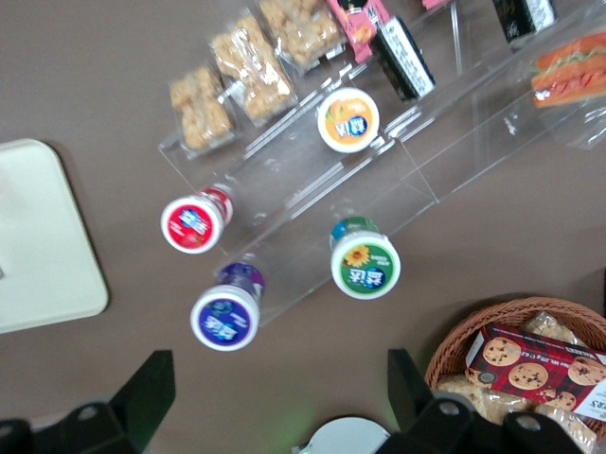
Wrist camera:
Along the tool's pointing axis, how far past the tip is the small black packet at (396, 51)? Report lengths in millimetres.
Estimated 207 mm.
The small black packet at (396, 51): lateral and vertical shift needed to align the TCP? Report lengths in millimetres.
91 mm right and 192 mm up, then it's aligned.
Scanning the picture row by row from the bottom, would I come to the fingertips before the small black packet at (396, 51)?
Yes.
